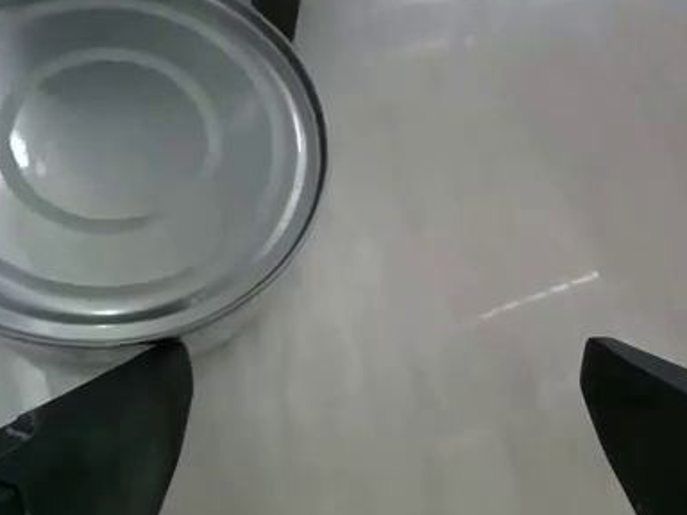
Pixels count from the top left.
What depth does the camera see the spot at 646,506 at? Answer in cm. 8.8 centimetres
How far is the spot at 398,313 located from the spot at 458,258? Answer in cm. 2.5 centimetres
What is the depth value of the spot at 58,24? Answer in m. 0.113 metres
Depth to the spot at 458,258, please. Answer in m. 0.160 metres
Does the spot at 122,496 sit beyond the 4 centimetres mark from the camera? Yes
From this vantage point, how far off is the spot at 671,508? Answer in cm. 8.2 centimetres
